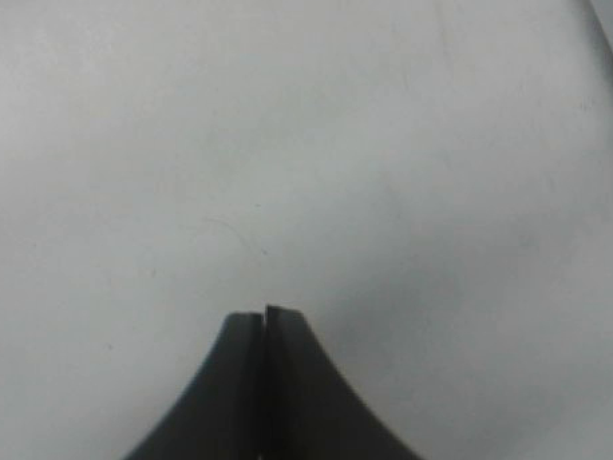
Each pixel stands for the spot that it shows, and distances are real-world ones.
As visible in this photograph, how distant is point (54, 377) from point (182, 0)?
0.484ft

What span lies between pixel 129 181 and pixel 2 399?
0.303 ft

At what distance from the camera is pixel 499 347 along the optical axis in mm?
277

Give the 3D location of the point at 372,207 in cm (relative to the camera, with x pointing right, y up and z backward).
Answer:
(2.6, 0.9, -26.1)

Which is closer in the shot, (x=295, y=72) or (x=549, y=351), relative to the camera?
(x=295, y=72)

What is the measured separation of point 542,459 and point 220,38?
0.692ft

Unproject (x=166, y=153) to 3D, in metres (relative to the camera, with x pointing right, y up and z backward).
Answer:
(-0.052, 0.029, -0.245)

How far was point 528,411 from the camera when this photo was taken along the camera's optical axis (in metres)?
0.282

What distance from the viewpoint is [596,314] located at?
28.2 centimetres

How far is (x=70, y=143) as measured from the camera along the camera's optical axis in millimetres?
238

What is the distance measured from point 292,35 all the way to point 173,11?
4.5 centimetres

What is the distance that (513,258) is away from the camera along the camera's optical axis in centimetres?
27.4

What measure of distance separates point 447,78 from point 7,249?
7.00 inches

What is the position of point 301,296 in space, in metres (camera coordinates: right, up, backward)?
(-0.002, -0.025, -0.260)

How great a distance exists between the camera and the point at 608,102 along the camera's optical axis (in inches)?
10.76

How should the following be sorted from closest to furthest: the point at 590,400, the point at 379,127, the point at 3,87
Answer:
the point at 3,87
the point at 379,127
the point at 590,400

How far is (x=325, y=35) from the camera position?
0.823 feet

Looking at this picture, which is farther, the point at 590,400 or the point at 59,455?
the point at 590,400

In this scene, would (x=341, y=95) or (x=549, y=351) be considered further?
(x=549, y=351)

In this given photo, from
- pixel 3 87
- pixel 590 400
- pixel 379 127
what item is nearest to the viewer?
pixel 3 87

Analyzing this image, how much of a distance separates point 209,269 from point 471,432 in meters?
0.124

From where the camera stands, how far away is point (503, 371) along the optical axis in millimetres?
278

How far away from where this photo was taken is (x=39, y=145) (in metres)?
0.237
